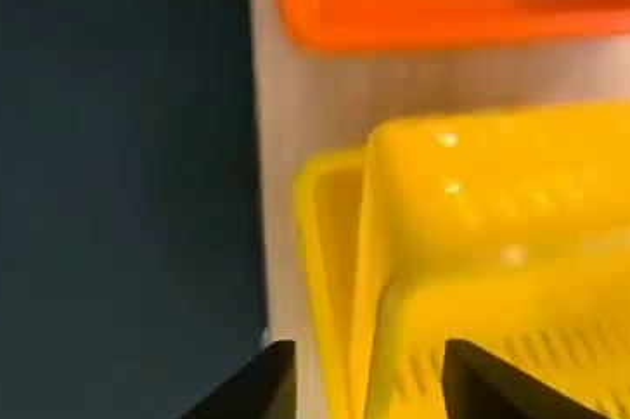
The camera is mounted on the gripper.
- if the hand moves 60 mm straight ahead, does it still fall short of the orange basket at pixel 355,7
Write 1 for yes and 0 for no.
- 1
- What translation, sideways and vertical only, points the jaws at the orange basket at pixel 355,7? In mm, please. No need to be exact.
- 2 mm left / 76 mm up
